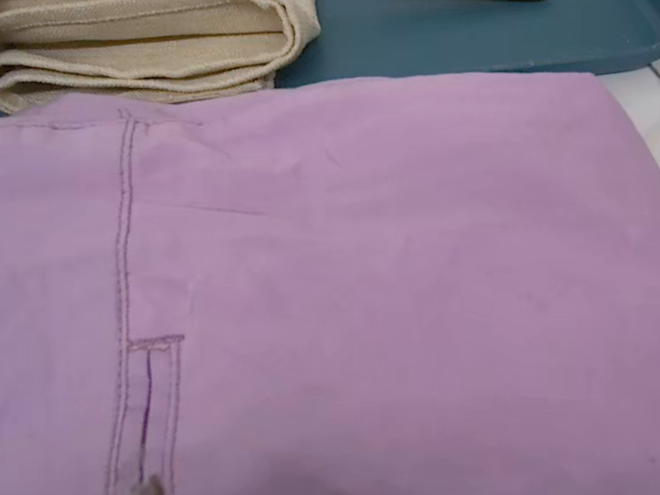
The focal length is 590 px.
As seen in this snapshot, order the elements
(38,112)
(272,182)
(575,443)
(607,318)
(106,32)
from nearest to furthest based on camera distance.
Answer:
(575,443)
(607,318)
(272,182)
(38,112)
(106,32)

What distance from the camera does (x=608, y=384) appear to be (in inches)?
5.59

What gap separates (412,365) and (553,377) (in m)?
0.037

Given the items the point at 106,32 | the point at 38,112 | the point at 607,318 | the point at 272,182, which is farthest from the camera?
the point at 106,32

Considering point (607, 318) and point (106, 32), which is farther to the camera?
point (106, 32)

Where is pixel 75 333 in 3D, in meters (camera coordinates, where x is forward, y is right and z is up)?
(0.164, -0.064, -0.021)

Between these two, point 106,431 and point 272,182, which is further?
point 272,182

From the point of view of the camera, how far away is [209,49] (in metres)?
0.248

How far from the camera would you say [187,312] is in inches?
6.52

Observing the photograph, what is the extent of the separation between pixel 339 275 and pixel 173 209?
54mm

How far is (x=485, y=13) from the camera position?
0.291m

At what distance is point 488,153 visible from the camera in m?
0.187

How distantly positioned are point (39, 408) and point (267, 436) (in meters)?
0.055

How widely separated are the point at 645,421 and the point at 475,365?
0.044 meters

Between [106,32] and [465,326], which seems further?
[106,32]

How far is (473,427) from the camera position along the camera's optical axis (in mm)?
139

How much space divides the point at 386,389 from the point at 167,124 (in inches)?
4.39

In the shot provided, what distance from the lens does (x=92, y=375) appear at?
15.8cm

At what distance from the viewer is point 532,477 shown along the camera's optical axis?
0.129 metres

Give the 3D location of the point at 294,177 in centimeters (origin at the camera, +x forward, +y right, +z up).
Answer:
(18.9, -0.9, 2.0)

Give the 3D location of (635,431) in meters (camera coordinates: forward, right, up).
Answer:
(0.134, 0.075, -0.042)

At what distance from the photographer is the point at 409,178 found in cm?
18.5

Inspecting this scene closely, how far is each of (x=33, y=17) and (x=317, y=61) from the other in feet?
0.356
